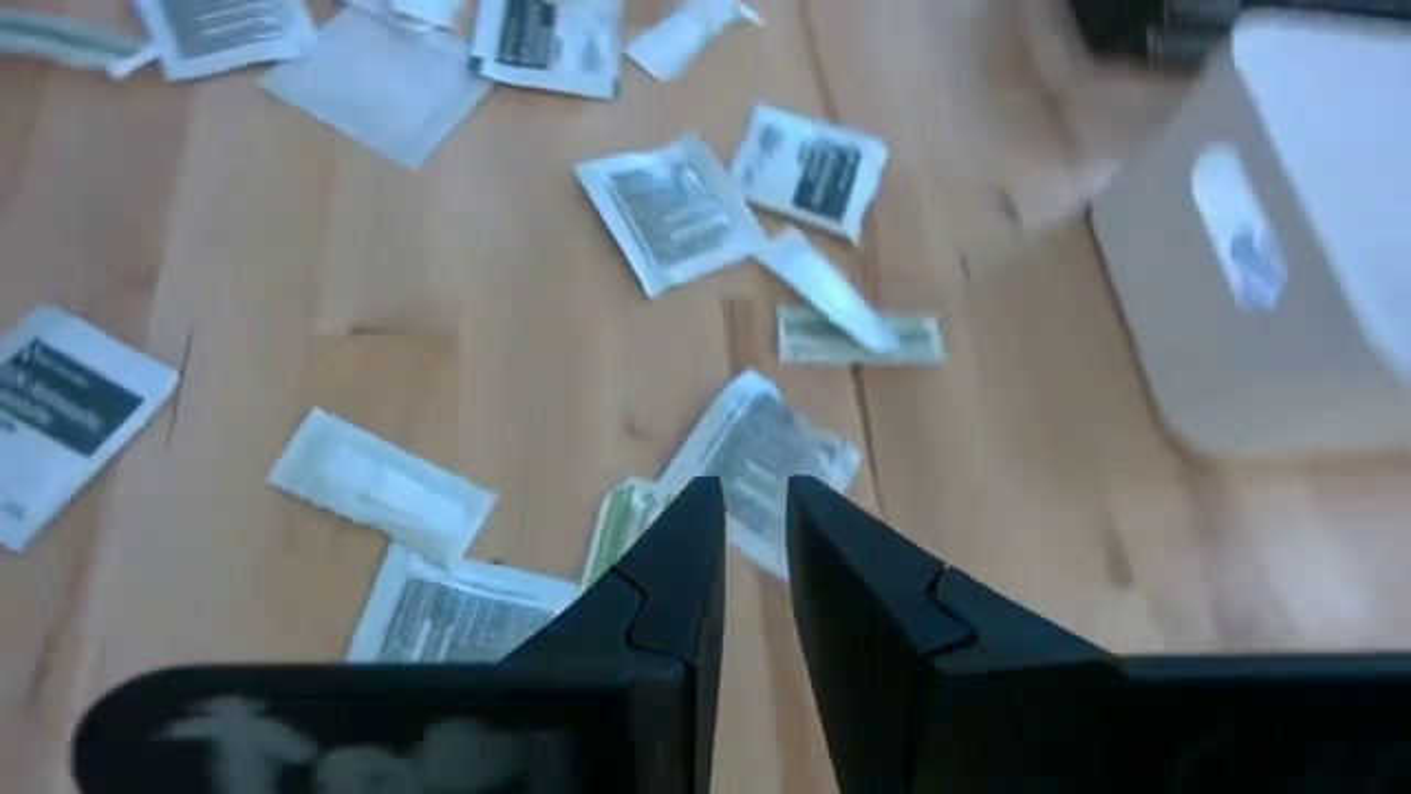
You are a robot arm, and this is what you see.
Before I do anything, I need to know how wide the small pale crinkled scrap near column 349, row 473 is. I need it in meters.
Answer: Maybe 0.023 meters.
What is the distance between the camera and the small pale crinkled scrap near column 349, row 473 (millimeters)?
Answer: It's roughly 207 millimeters from the lens.
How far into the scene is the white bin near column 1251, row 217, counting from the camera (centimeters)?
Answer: I'd say 23.8 centimeters.
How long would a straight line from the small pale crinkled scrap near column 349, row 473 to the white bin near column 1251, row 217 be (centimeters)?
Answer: Estimated: 29.9 centimeters.
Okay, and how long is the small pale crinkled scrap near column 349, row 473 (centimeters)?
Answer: That's around 5.9 centimeters.
